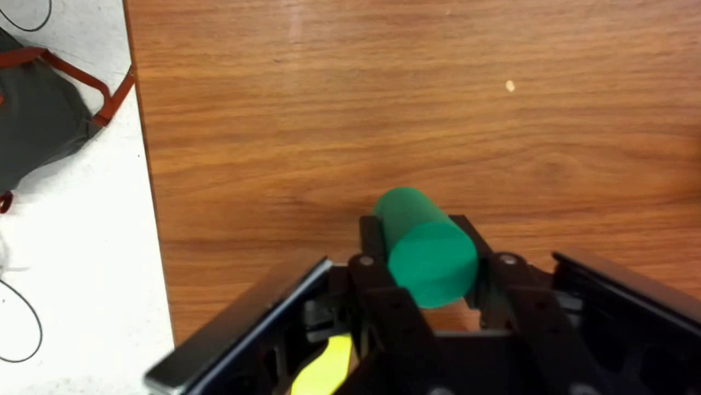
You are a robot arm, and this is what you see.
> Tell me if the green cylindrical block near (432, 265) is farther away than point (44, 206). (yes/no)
No
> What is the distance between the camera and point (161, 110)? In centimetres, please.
20.6 centimetres
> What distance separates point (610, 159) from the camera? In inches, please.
8.3 inches
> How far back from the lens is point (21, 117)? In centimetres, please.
81.2 centimetres
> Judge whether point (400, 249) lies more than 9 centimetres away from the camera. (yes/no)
Yes
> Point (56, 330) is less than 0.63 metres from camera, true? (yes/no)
No
